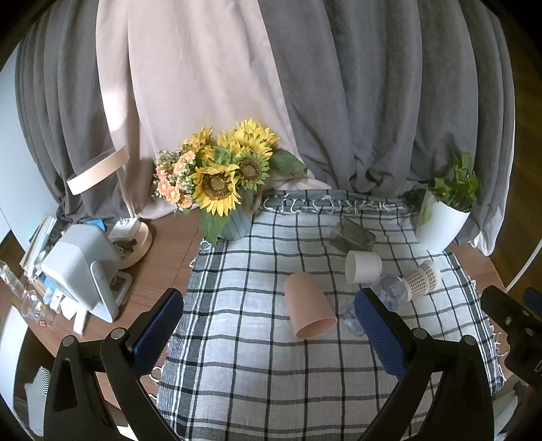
Work out how far the pink cup near column 311, row 313 is from the camera's viewpoint. Give it in m.
0.306 metres
Edge to edge, how wide is the pink cup near column 311, row 313 in m?
0.069 metres
What is the distance between the checked cloth near column 240, row 377 and the pink cup near column 311, row 313, measured point to point in m?
0.167 metres
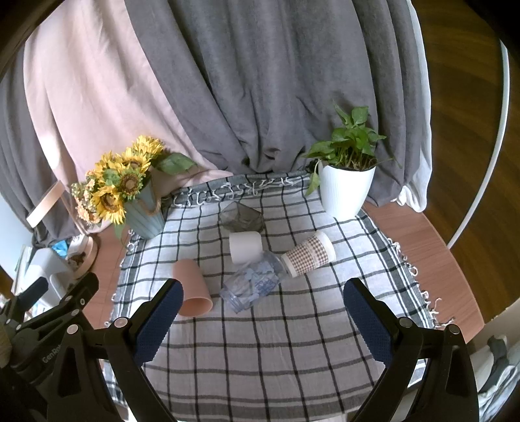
Work out how far the green plant near column 347, row 140 is from the camera's viewpoint. Give it in m.
0.347 metres
What is the distance between the blue vase near column 145, row 218 and the green plant near column 347, row 140, measured point to point in m?
0.541 metres
